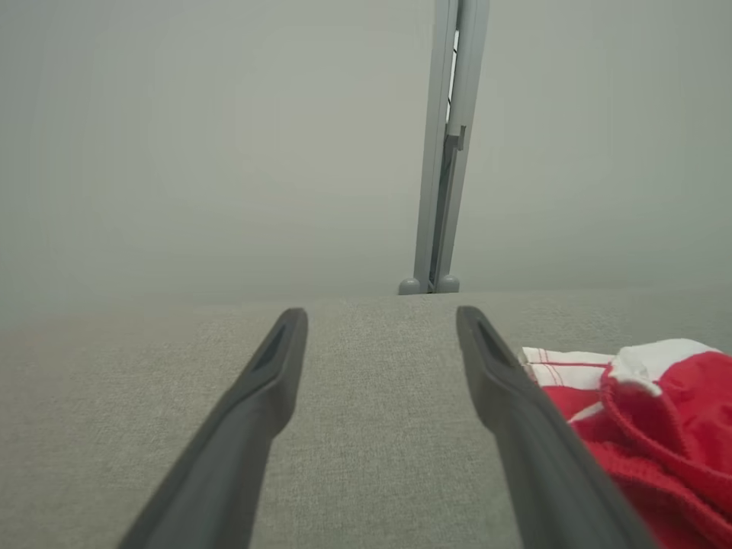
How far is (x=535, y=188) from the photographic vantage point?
0.64 metres

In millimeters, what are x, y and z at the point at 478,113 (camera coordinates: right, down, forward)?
(175, -251, 582)

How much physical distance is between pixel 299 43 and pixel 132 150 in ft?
0.96

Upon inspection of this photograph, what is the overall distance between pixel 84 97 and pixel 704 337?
0.80 m

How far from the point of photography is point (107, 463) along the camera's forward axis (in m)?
0.21

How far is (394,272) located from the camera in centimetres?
69.3

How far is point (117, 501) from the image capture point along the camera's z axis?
0.626 feet

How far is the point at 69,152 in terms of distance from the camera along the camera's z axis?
57.3 cm

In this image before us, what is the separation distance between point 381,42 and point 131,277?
1.838 feet

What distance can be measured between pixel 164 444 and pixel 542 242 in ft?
2.19

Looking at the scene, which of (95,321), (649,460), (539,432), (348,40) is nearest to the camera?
(539,432)

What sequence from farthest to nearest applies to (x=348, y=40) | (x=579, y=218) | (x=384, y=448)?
(x=579, y=218)
(x=348, y=40)
(x=384, y=448)

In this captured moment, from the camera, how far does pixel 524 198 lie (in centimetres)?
64.6

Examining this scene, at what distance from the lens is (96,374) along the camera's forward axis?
28.8 cm

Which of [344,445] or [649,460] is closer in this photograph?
[649,460]

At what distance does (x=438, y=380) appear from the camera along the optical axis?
0.876ft

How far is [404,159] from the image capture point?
1.969 feet

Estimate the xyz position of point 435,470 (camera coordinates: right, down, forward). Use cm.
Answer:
(3.9, 10.9, 20.1)

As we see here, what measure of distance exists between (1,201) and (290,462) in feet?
2.28

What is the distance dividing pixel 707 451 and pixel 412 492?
154mm

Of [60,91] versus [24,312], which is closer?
[60,91]

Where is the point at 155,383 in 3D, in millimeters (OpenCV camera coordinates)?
(-153, 79, 273)

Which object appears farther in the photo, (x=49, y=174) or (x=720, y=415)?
(x=49, y=174)
